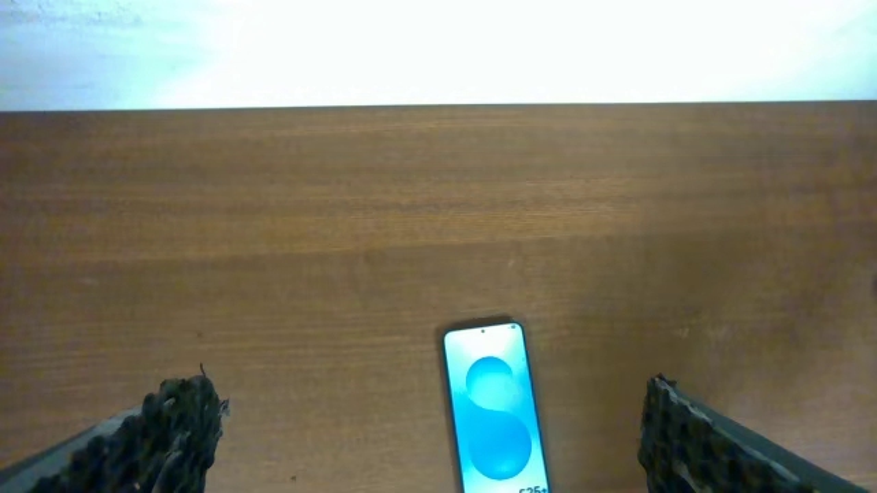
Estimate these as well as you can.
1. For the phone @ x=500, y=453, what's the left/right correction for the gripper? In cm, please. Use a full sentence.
Seen from the wrist camera, the phone is offset from the fingertips by 5.3 centimeters right.
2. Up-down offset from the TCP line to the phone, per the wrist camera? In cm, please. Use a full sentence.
The gripper-frame vertical offset from the gripper line to the phone comes out to 25.7 centimeters down.
